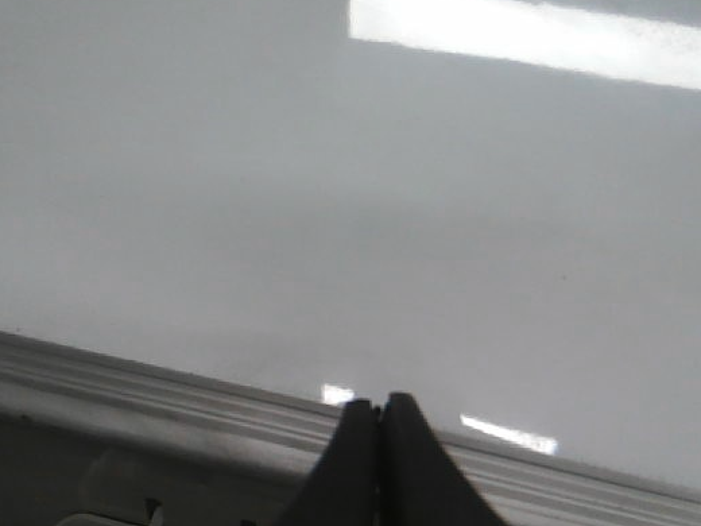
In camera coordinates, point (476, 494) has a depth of 8 cm.
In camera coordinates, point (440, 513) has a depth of 8 cm.
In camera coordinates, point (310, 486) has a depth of 8 cm.
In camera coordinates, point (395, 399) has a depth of 11 cm.
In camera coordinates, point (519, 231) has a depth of 22 cm.
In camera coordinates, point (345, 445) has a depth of 9 cm.
